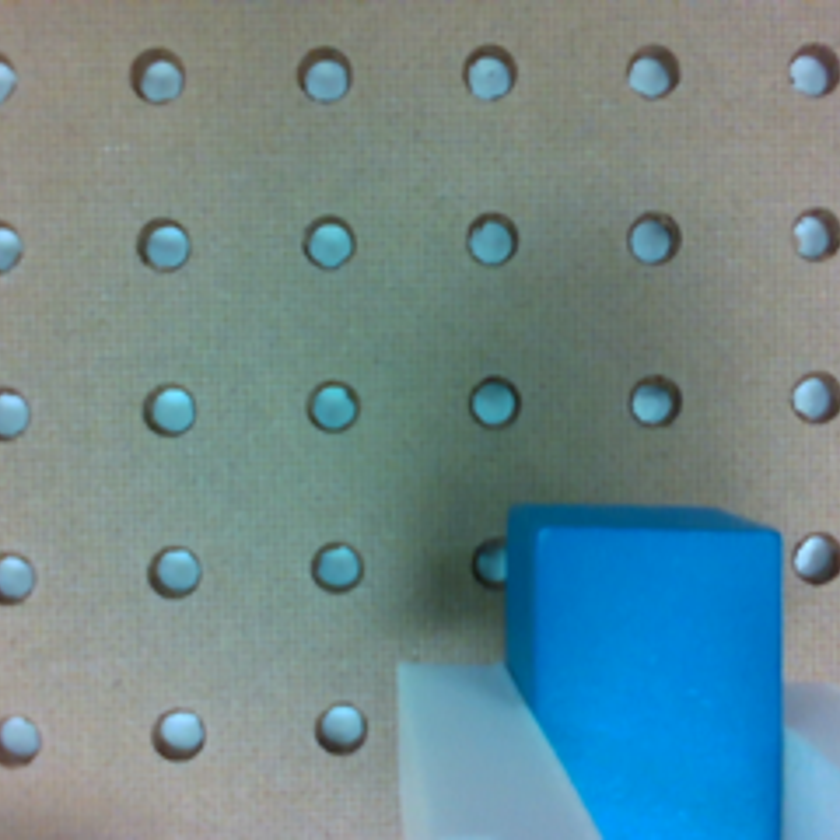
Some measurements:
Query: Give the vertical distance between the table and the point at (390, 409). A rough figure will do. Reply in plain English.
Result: It's 0 centimetres up.
